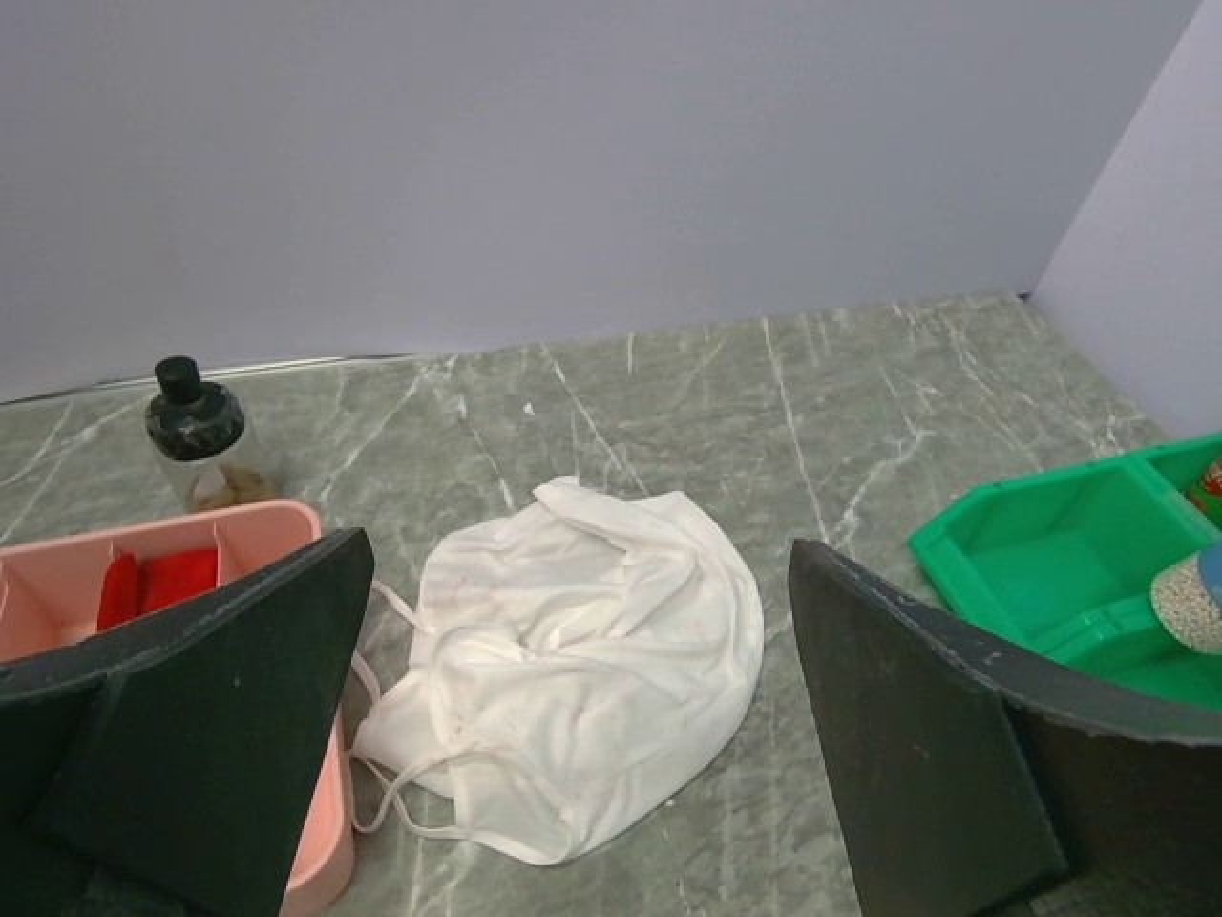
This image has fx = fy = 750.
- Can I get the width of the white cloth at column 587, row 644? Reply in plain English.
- About 9 inches across.
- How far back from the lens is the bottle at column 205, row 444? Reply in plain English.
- Its depth is about 19 inches.
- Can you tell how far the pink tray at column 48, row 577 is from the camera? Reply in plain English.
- I'd estimate 18 inches.
